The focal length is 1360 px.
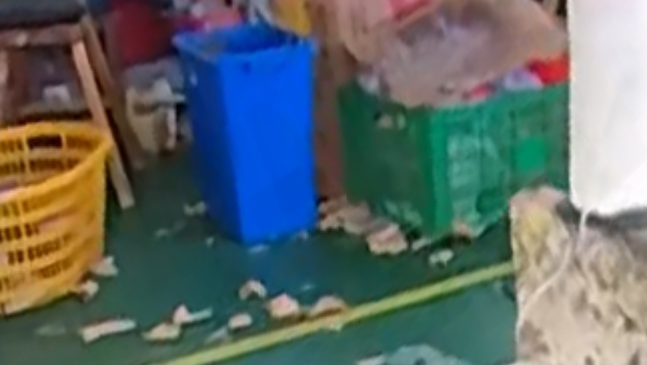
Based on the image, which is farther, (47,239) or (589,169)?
(47,239)

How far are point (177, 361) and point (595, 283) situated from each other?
203.6 cm

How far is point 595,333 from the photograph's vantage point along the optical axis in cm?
70.8

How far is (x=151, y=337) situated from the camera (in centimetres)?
268.8

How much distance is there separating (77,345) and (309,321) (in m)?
0.47

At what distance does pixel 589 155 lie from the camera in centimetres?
68.8

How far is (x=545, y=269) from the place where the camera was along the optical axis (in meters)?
0.73

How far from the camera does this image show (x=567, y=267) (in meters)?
0.72

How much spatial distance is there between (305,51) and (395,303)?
1.939 ft

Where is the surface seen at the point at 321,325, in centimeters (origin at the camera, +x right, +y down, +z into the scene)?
(-0.4, 29.4, 279.8)

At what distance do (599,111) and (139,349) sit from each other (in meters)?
2.07

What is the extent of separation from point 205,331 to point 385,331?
36.5 cm

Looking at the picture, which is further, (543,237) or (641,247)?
(543,237)

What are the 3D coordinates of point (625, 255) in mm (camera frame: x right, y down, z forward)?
(147, 35, 667)

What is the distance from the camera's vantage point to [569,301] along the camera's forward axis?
0.72 m

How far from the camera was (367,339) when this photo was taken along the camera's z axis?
9.072 feet

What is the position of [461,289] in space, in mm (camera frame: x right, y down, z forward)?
(282, 219, 2796)

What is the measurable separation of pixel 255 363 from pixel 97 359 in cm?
31.6

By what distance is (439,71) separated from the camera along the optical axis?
9.768 feet

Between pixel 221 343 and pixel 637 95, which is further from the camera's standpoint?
pixel 221 343

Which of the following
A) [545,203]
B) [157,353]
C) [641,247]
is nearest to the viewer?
[641,247]

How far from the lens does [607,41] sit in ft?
2.19

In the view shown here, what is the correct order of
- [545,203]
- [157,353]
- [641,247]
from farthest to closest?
1. [157,353]
2. [545,203]
3. [641,247]
